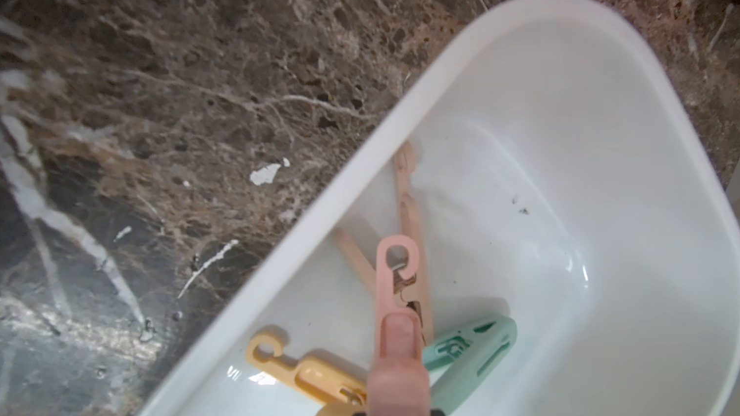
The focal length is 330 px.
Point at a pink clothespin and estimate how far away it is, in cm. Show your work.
Position in the image: (397, 379)
Edge pixels: (367, 386), (428, 386)
Size in pixels = 428 - 367 = 61 px
Physical size: about 1.3 cm
Depth = focal length * physical size / size in pixels = 330 * 1.3 / 61 = 7.0 cm
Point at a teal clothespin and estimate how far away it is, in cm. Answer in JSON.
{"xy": [473, 347], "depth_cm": 14.4}
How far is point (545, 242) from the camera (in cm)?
16.5
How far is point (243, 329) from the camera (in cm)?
6.4
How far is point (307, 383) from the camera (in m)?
0.13
